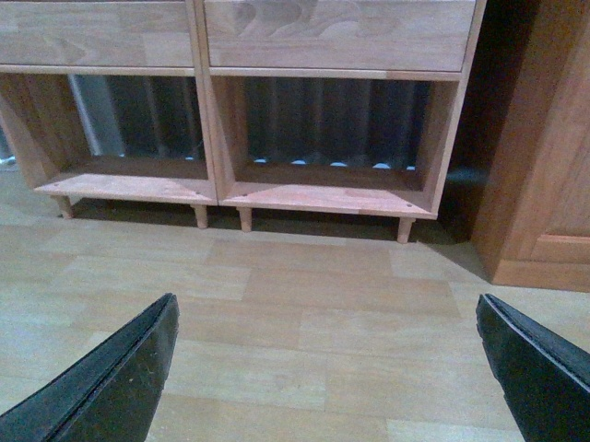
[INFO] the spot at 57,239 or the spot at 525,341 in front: The spot at 525,341
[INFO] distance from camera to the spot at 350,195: 43.7 inches
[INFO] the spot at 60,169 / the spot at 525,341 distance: 55.1 inches
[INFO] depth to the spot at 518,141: 31.6 inches
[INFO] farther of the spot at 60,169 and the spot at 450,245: The spot at 60,169
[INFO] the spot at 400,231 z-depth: 41.1 inches
